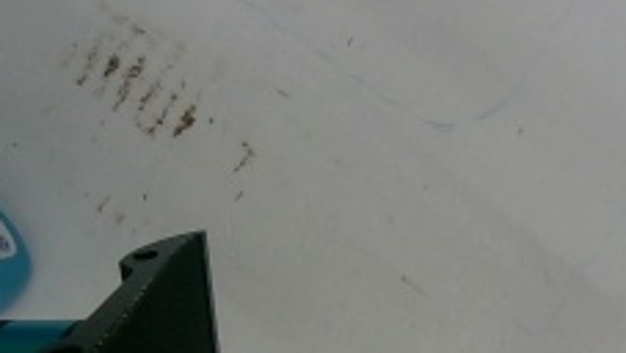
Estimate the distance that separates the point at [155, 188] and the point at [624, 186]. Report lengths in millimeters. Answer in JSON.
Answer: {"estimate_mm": 215}
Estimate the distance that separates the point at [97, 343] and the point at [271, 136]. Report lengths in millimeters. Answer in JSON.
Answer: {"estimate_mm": 219}
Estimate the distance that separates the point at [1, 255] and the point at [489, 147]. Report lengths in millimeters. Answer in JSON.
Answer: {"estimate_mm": 218}
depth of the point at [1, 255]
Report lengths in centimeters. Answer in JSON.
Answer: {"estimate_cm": 27.2}
